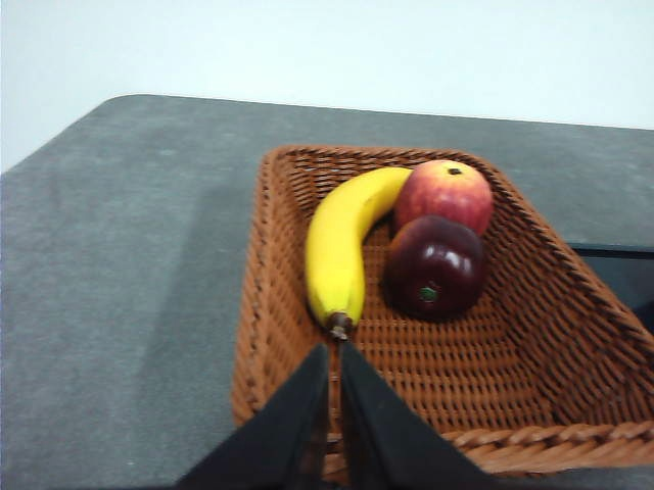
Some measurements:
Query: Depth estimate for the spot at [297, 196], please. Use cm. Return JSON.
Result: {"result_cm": 39.3}
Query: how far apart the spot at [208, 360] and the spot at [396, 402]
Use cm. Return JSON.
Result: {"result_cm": 20.6}
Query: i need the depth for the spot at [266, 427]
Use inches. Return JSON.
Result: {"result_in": 3.2}
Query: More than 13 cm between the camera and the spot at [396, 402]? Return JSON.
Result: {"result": false}
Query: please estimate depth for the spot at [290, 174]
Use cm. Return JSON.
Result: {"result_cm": 38.9}
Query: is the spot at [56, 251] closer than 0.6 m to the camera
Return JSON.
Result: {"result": true}
